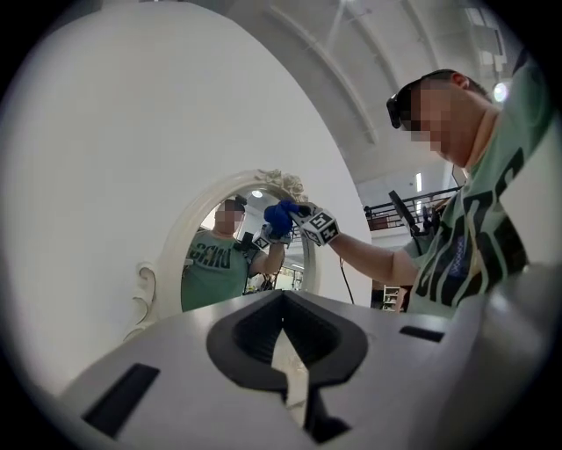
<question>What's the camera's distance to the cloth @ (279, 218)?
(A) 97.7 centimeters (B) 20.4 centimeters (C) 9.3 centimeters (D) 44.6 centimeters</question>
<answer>D</answer>
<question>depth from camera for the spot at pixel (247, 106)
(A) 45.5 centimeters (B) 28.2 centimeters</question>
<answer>A</answer>
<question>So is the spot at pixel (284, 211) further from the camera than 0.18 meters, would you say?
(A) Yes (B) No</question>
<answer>A</answer>
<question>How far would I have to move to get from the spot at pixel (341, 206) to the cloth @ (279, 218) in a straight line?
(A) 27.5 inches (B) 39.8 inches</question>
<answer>A</answer>
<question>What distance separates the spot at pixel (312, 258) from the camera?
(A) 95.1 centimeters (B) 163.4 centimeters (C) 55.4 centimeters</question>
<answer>C</answer>
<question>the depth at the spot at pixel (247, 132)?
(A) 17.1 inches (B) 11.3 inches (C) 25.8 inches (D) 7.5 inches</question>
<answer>A</answer>
